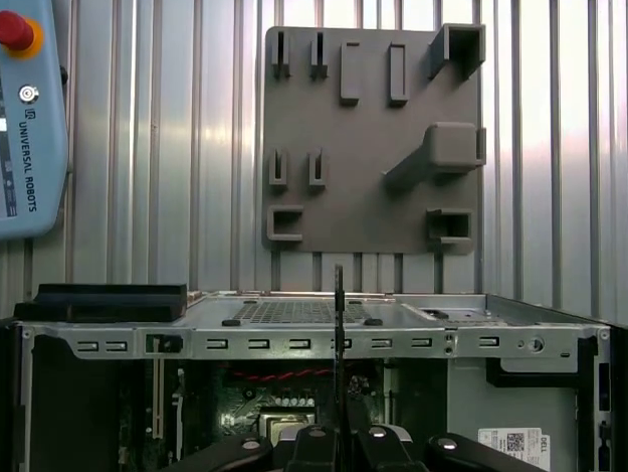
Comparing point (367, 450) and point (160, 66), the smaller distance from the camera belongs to point (367, 450).
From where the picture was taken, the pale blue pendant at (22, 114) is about 13 inches away.
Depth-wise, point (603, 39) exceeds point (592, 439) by 7 inches.
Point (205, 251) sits 15 inches from the camera.
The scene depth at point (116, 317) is 9 inches.
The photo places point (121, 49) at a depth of 15 inches.
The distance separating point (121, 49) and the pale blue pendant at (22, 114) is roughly 4 inches.
